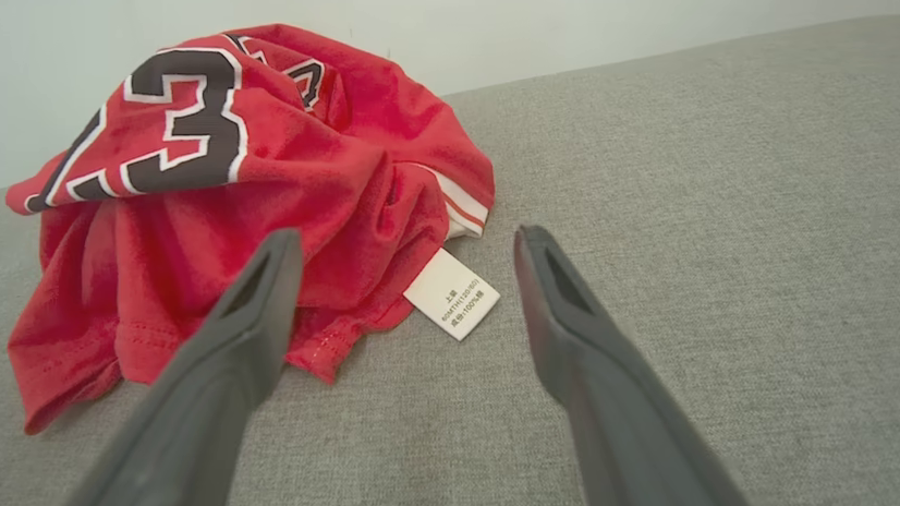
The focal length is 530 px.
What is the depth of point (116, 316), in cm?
24.0
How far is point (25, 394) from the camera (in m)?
0.221
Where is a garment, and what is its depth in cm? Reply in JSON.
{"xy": [268, 130], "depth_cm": 19.6}
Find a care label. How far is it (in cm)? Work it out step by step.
Pixel: (452, 296)
Opposite edges: (421, 270), (481, 319)
Apparent size = √((481 − 421)² + (319 − 270)²) = 77 px
Physical size ≈ 3.3 cm
Distance = focal length × physical size / apparent size = 530 × 3.3 / 77 = 22.7 cm
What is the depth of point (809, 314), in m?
0.190
